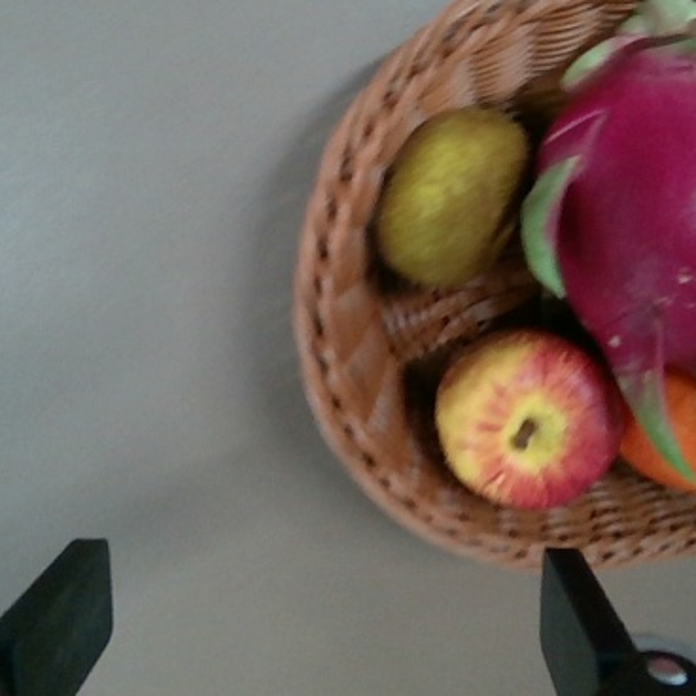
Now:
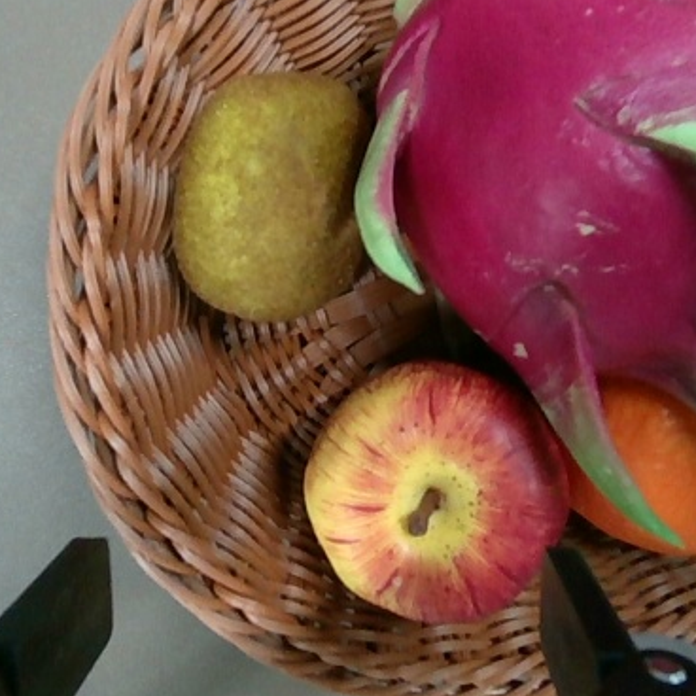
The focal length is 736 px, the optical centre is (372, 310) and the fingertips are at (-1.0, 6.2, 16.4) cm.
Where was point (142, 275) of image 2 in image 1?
[356, 240]
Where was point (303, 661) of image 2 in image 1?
[422, 520]
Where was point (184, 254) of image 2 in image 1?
[388, 233]
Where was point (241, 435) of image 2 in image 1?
[386, 357]
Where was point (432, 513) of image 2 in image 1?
[529, 436]
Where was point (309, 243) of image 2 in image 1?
[480, 242]
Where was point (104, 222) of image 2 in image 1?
[352, 207]
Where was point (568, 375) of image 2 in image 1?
[646, 364]
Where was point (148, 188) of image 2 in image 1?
[371, 181]
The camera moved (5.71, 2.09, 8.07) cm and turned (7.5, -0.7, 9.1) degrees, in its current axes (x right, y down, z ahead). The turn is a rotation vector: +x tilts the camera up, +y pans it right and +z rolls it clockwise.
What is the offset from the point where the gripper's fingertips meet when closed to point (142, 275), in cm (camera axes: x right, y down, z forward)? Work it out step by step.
Same point in image 1: (356, 240)
Lens distortion: small
Corrected for the turn = (356, 240) rotated by (-7.5, 0.7, -9.1) degrees = (362, 339)
Disparity in x = 362 - 142 = 220 px
Pixels from centre = 362 - 372 = -10 px
Depth = (focal length * move right - pixels from centre * move ahead) / disparity = (736 * 5.71 - (-10) * 8.07) / 220 = (4202.56 - (-80.7)) / 220 = 4283.26 / 220 = 19.5 cm
Right of the camera = (x - centre x) * depth / focal length = (142 - 372) * 19.5 / 736 = -6.1 cm
Down from the camera = (y - centre y) * depth / focal length = (275 - 310) * 19.5 / 736 = -0.9 cm
From the fingertips = (right, down, depth) - fingertips = (-6.1, -0.9, 19.5) - (-1.0, 6.2, 16.4) = (-5.1, -7.1, 3.1) cm
Between the fingers? no
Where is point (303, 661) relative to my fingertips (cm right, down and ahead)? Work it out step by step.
Same point in image 1: (422, 520)
Lens distortion: small
Corrected for the turn = (422, 520) rotated by (-7.5, 0.7, -9.1) degrees = (476, 617)
Disparity in x = 476 - 303 = 173 px
Pixels from centre = 476 - 372 = 104 px
Depth = (focal length * move right - pixels from centre * move ahead) / disparity = (736 * 5.71 - 104 * 8.07) / 173 = (4202.56 - 839.28) / 173 = 3363.28 / 173 = 19.4 cm
Right of the camera = (x - centre x) * depth / focal length = (303 - 372) * 19.4 / 736 = -1.8 cm
Down from the camera = (y - centre y) * depth / focal length = (661 - 310) * 19.4 / 736 = 9.3 cm
From the fingertips = (right, down, depth) - fingertips = (-1.8, 9.3, 19.4) - (-1.0, 6.2, 16.4) = (-0.8, 3.1, 3.0) cm
Between the fingers? no
